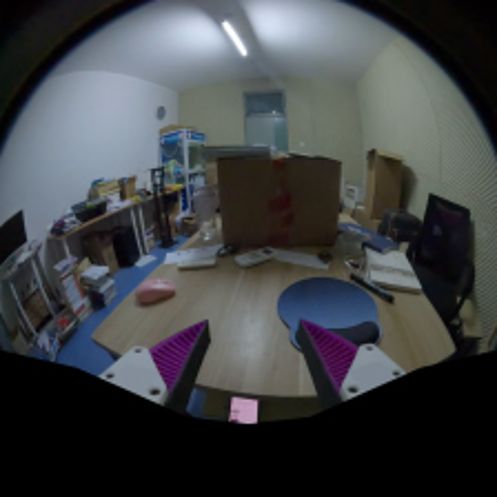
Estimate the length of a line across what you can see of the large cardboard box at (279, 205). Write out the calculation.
Real span ≈ 28.7 cm
Opposite edges: (279, 160), (279, 245)
Apparent span = 245 − 160 = 85 px
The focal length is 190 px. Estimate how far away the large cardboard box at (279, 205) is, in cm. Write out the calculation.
Distance = focal length × real span ÷ apparent span = 190 × 28.7 ÷ 85 = 64.2 cm
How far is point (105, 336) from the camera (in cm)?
29.2
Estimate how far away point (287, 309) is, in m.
0.380
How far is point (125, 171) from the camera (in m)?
2.419
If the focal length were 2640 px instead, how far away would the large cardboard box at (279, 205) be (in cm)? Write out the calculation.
Distance = focal length × real span ÷ apparent span = 2640 × 28.7 ÷ 85 = 891.4 cm
